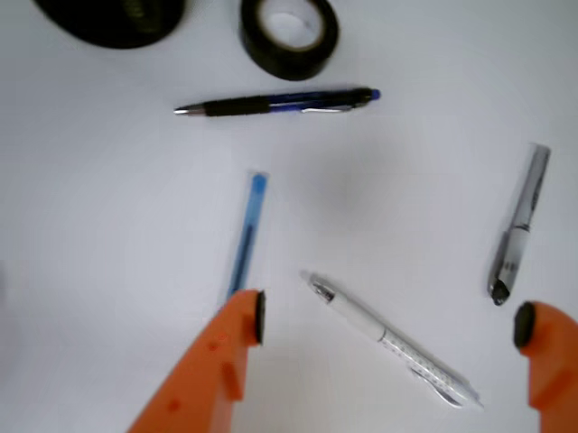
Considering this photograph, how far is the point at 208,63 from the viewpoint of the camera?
0.632ft

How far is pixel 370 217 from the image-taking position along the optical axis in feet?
0.674

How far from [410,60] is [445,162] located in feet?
0.269

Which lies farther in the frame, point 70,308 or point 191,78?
point 191,78

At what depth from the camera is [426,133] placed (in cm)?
22.8

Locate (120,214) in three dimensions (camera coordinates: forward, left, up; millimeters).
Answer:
(167, 96, 4)

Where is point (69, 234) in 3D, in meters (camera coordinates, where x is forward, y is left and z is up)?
(0.159, 0.119, -0.006)

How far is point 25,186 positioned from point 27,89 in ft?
0.179

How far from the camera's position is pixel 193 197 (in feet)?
0.584

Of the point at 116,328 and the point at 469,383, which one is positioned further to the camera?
the point at 469,383

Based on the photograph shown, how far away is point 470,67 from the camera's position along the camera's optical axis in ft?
0.813

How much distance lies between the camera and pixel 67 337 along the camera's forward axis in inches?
5.99

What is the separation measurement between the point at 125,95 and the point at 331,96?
0.124 meters

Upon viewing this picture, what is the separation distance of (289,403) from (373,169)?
0.508ft

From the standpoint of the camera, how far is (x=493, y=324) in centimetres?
21.6

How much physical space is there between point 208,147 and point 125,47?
7.3 cm

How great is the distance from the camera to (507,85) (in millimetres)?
255

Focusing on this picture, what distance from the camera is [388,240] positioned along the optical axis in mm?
206

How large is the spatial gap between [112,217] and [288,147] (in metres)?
0.109

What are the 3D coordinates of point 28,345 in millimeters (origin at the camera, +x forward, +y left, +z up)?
(147, 131, -60)
